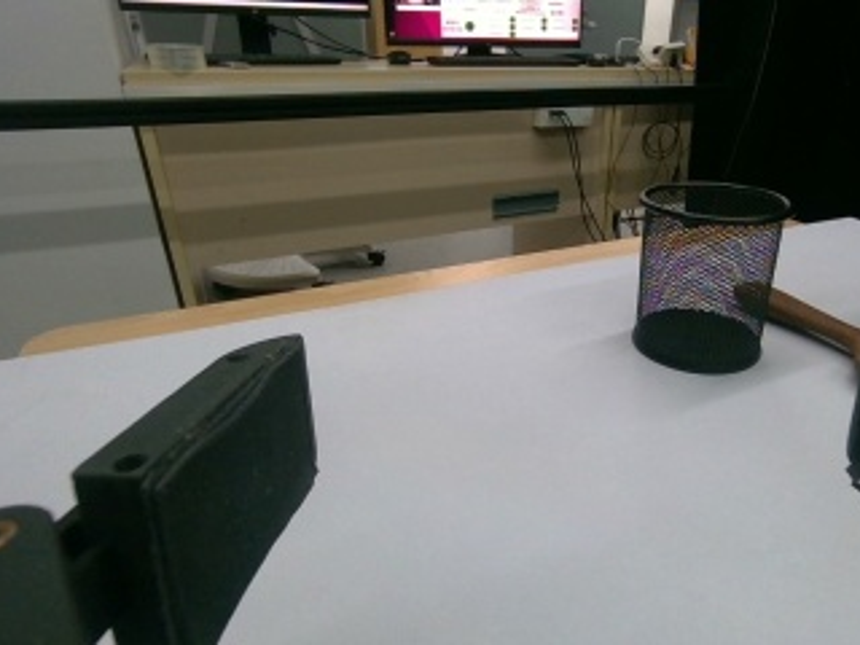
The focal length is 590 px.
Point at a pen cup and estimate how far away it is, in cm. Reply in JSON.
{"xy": [710, 221], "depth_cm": 31.2}
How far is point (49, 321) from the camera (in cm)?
121.6
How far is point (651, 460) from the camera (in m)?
0.28
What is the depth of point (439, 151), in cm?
149.0
